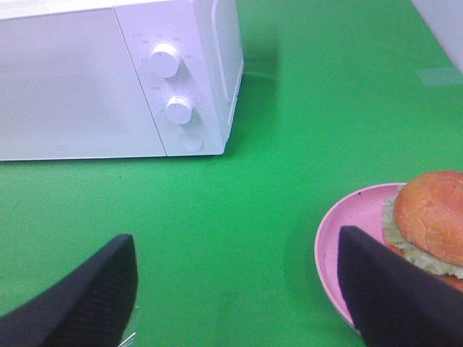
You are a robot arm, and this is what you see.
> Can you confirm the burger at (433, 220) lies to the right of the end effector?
yes
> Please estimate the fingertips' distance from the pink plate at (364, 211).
approx. 349 millimetres
